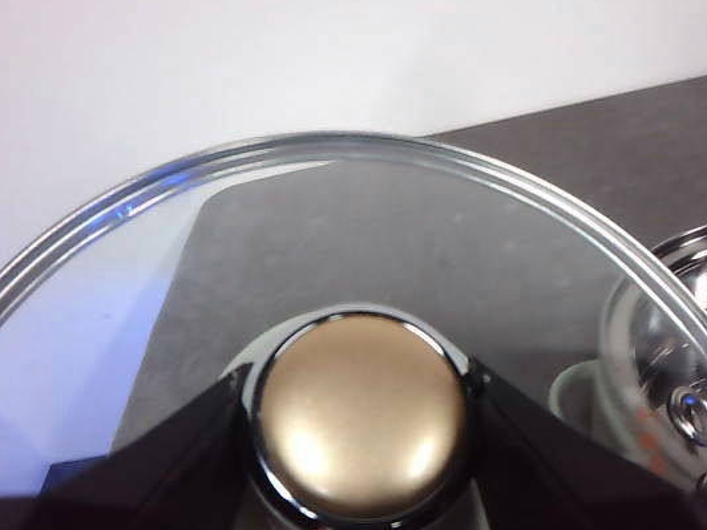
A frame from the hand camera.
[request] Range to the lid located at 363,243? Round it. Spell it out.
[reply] seventy-two centimetres
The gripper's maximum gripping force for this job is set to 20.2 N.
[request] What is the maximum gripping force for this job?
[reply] The maximum gripping force is 20.2 N.
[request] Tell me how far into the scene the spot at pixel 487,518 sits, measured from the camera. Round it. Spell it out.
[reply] eleven centimetres
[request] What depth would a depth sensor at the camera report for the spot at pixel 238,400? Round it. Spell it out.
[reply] eleven centimetres
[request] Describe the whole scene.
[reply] A clear glass lid with a gold-topped knob fills the foreground, with dark gripper parts blurred around the knob. Behind it is a grey surface with a plain white area beyond. A shiny metallic round object with its own small knob is partly visible at the right edge.
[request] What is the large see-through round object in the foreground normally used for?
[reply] Covering a pot or pan
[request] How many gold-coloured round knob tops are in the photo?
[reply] One
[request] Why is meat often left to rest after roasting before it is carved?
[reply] Resting helps the meat hold on to its juices when it is cut.
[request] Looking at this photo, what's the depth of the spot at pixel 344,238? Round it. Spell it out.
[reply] seventy-four centimetres
